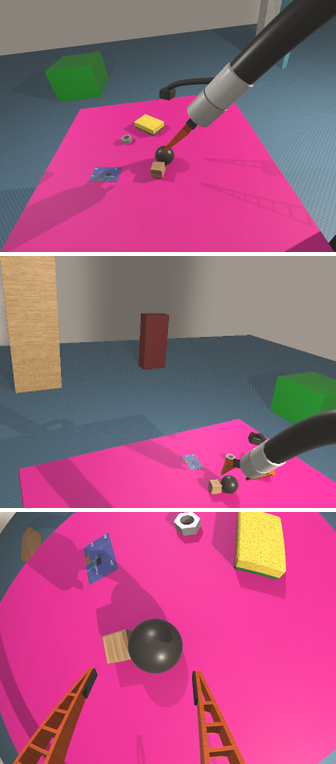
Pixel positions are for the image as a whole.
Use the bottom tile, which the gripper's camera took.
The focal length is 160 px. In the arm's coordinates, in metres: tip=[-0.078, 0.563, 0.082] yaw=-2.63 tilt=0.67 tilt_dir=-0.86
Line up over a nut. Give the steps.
Nut: at (187, 519)
Where the gripper would land if lowered vertically: (153, 669)
Offset right in the picture ≈ 0.035 m
Offset up in the picture ≈ 0.204 m
Picture right, in the arm's axes = (cos(yaw), sin(yaw)) = (cos(-2.63), sin(-2.63)) = (-0.872, -0.490)
Picture up, in the arm's axes = (-sin(yaw), cos(yaw)) = (0.490, -0.872)
Move = offset right × picture right + offset up × picture up = 0.035 × (-0.872, -0.490) + 0.204 × (0.490, -0.872) = (0.069, -0.195) m
New position = tip + move = (-0.078, 0.563) + (0.069, -0.195) = (-0.009, 0.368) m
Length of the move = √(0.069² + (-0.195)²) = 0.207 m
Already lined up (within 0.02 m)? 0.207 ≥ 0.02, so no
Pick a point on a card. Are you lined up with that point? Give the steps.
Card: at (99, 558)
Where the gripper would land if lowered vertically: (153, 669)
Offset right in the picture ≈ -0.107 m
Offset up in the picture ≈ 0.161 m
Picture right, in the arm's axes = (cos(yaw), sin(yaw)) = (cos(-2.63), sin(-2.63)) = (-0.872, -0.490)
Picture up, in the arm's axes = (-sin(yaw), cos(yaw)) = (0.490, -0.872)
Move = offset right × picture right + offset up × picture up = -0.107 × (-0.872, -0.490) + 0.161 × (0.490, -0.872) = (0.172, -0.088) m
New position = tip + move = (-0.078, 0.563) + (0.172, -0.088) = (0.094, 0.475) m
Length of the move = √(0.172² + (-0.088)²) = 0.193 m
Lined up (within 0.02 m)? 0.193 ≥ 0.02, so no
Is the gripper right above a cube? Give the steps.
Cube: at (116, 646)
Where the gripper would land if lowered vertically: (153, 669)
Offset right in the picture ≈ -0.046 m
Offset up in the picture ≈ 0.021 m
Picture right, in the arm's axes = (cos(yaw), sin(yaw)) = (cos(-2.63), sin(-2.63)) = (-0.872, -0.490)
Picture up, in the arm's axes = (-sin(yaw), cos(yaw)) = (0.490, -0.872)
Move = offset right × picture right + offset up × picture up = -0.046 × (-0.872, -0.490) + 0.021 × (0.490, -0.872) = (0.050, 0.004) m
New position = tip + move = (-0.078, 0.563) + (0.050, 0.004) = (-0.028, 0.567) m
Length of the move = √(0.050² + 0.004²) = 0.050 m
Lined up (within 0.02 m)? 0.050 ≥ 0.02, so no
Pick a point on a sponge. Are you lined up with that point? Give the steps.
Sponge: at (260, 544)
Where the gripper would land if lowered vertically: (153, 669)
Offset right in the picture ≈ 0.122 m
Offset up in the picture ≈ 0.140 m
Picture right, in the arm's axes = (cos(yaw), sin(yaw)) = (cos(-2.63), sin(-2.63)) = (-0.872, -0.490)
Picture up, in the arm's axes = (-sin(yaw), cos(yaw)) = (0.490, -0.872)
Move = offset right × picture right + offset up × picture up = 0.122 × (-0.872, -0.490) + 0.140 × (0.490, -0.872) = (-0.038, -0.182) m
New position = tip + move = (-0.078, 0.563) + (-0.038, -0.182) = (-0.116, 0.381) m
Length of the move = √((-0.038)² + (-0.182)²) = 0.186 m
Lined up (within 0.02 m)? 0.186 ≥ 0.02, so no
